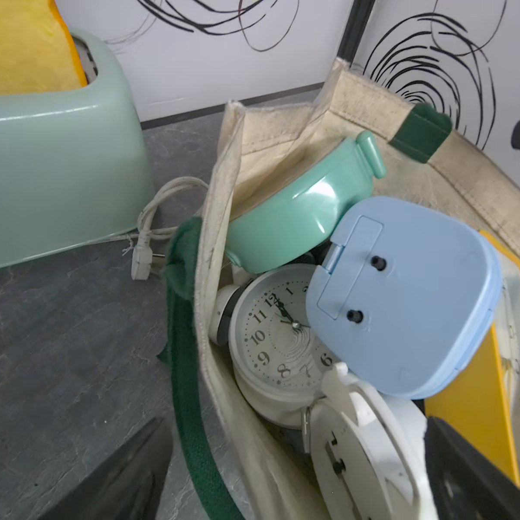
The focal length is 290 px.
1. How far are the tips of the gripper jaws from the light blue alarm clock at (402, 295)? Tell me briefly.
Estimated at 7.9 cm.
